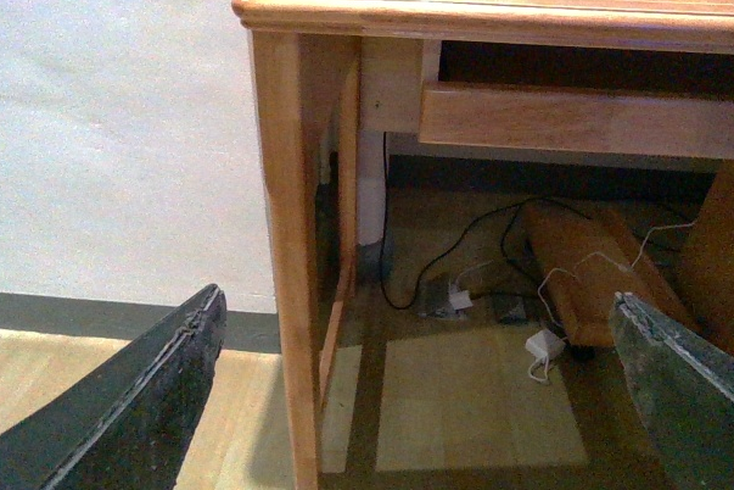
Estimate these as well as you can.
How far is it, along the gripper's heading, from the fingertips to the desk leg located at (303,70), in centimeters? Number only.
31.7
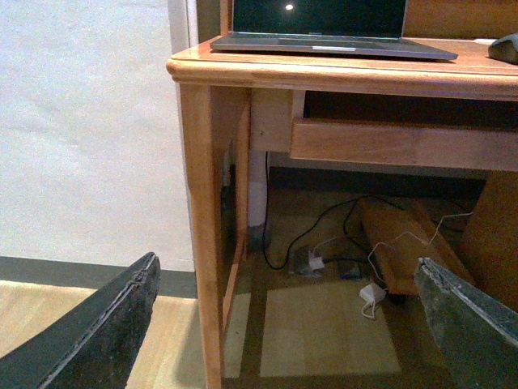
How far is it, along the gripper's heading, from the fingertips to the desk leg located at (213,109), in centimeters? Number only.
31.8
